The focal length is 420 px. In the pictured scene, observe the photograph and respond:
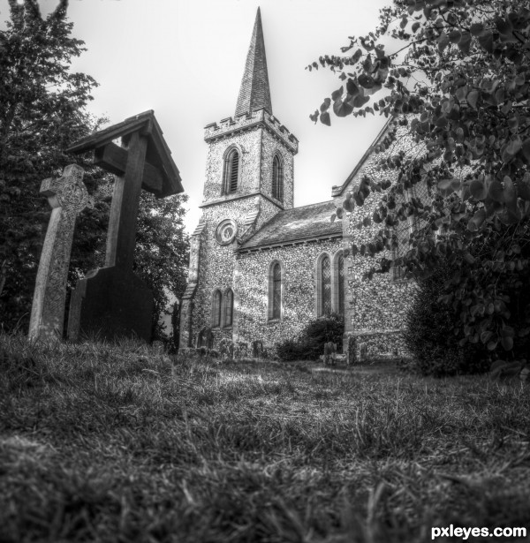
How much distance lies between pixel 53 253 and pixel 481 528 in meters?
6.66

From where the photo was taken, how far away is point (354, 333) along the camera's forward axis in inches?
614

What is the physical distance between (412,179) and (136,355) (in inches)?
128

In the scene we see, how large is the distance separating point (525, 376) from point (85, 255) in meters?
16.4

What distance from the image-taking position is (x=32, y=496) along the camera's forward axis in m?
1.14

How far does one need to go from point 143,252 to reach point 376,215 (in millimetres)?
24162

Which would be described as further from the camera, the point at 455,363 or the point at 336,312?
the point at 336,312

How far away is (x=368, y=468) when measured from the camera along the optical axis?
1718mm

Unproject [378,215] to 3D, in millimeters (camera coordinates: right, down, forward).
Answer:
(914, -448, 3418)

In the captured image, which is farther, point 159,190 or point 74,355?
point 159,190

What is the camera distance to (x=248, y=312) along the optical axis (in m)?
22.3

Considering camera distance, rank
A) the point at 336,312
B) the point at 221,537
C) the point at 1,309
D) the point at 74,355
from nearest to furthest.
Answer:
1. the point at 221,537
2. the point at 74,355
3. the point at 1,309
4. the point at 336,312

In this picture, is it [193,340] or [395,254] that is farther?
[193,340]

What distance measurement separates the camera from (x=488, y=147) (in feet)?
9.96

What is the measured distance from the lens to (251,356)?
20.4m

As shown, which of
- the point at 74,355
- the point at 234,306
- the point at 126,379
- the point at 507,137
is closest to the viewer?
the point at 507,137

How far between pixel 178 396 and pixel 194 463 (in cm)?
146

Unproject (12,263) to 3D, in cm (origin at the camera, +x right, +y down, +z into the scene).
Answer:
(-875, -28, 1473)

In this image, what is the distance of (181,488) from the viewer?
1.35m

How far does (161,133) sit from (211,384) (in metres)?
5.21

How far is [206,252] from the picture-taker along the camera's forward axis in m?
26.3

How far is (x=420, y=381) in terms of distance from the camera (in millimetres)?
7473

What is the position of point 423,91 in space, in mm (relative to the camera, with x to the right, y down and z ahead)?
(1405, -1597, 3762)
